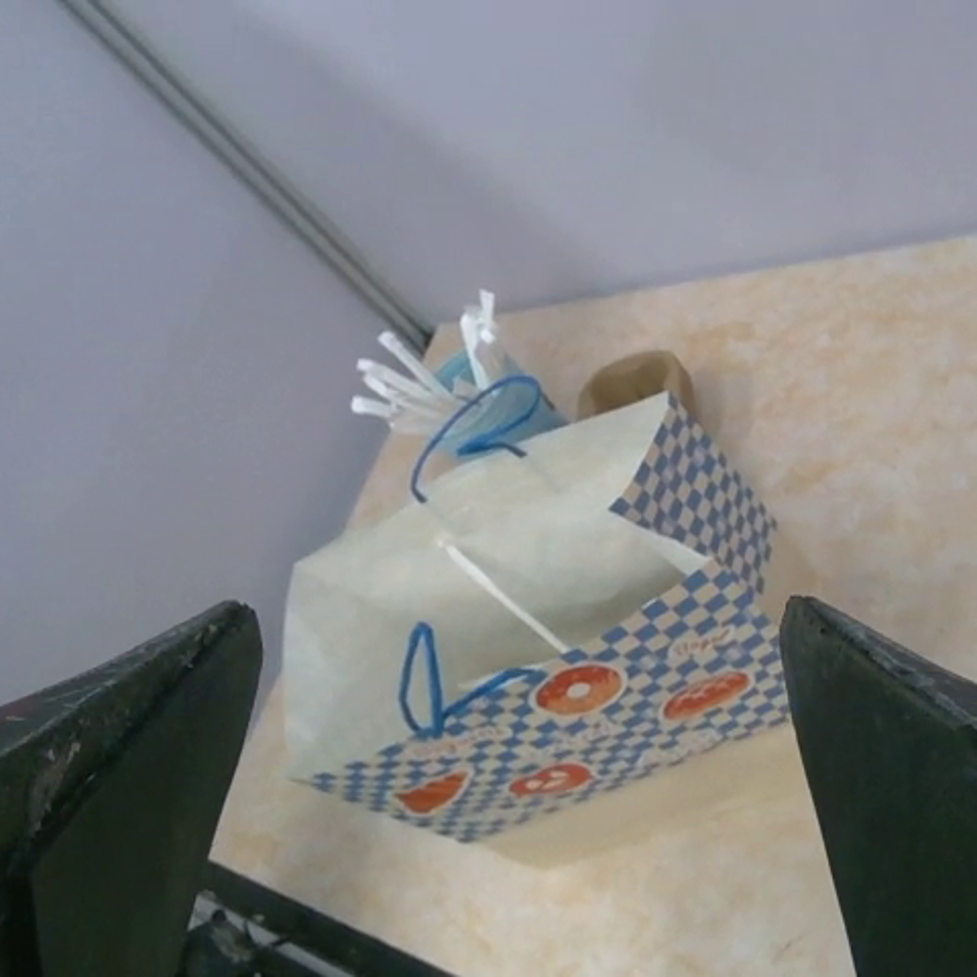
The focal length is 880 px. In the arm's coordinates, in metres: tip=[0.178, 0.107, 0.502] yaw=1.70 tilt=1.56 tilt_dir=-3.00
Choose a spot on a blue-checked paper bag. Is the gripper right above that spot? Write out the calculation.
Blue-checked paper bag: pixel (581, 733)
Where the gripper would land: below the picture
Error right in the picture: about -0.152 m
Error up in the picture: about 0.129 m
Picture right, in the arm's axes = (cos(yaw), sin(yaw)) = (cos(1.70), sin(1.70)) = (-0.129, 0.992)
Picture up, in the arm's axes = (-sin(yaw), cos(yaw)) = (-0.992, -0.129)
Move = error right * picture right + error up * picture up = -0.152 * (-0.129, 0.992) + 0.129 * (-0.992, -0.129) = (-0.108, -0.167) m
New position = tip + move = (0.178, 0.107) + (-0.108, -0.167) = (0.070, -0.060) m
Length of the move = sqrt((-0.108)^2 + (-0.167)^2) = 0.199 m
Lined up (within 0.02 m)? 0.199 >= 0.02, so no
